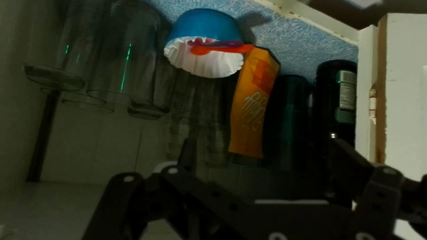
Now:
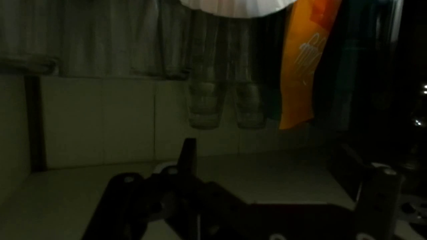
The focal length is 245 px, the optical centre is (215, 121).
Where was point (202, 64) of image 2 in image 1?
[180, 106]
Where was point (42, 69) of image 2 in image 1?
[78, 85]
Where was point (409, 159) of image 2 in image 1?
[326, 188]
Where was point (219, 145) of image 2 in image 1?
hidden
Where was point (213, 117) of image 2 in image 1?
hidden
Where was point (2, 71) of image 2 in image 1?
[57, 81]
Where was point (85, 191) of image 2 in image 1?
[71, 195]
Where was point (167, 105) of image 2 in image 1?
[150, 142]
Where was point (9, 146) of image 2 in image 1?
[20, 151]
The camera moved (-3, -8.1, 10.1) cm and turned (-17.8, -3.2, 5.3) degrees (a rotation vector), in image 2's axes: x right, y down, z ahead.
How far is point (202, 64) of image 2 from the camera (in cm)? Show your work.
Match in image 1: (180, 106)
Lens distortion: small
Without the rotation = (180, 106) rotated by (17.8, 3.2, -5.3) degrees = (187, 29)
Shift in y = 29 − 64 = -35 px
Pixels from centre = 29 − 121 = -92 px
Depth = (focal length × move down − pixels from centre × move ahead) / shift = (245 × (-8.1) − (-92) × 10.1) / (-35) = (-1984.5 − (-929.2)) / (-35) = -1055.3 / (-35) = 30.2 cm
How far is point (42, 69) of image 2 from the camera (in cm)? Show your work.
Match in image 1: (78, 85)
Lens distortion: small
Without the rotation = (78, 85) rotated by (17.8, 3.2, -5.3) degrees = (78, 17)
Shift in y = 17 − 69 = -52 px
Pixels from centre = 17 − 121 = -104 px
Depth = (focal length × move down − pixels from centre × move ahead) / shift = (245 × (-8.1) − (-104) × 10.1) / (-52) = (-1984.5 − (-1050.4)) / (-52) = -934.1 / (-52) = 18.0 cm
